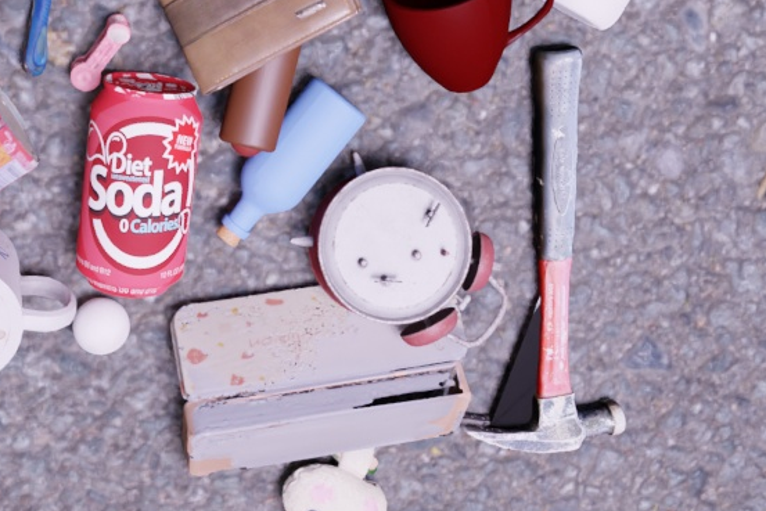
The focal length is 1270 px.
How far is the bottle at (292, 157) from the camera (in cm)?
89.4
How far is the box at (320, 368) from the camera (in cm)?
95.4
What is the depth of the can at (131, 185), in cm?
86.1
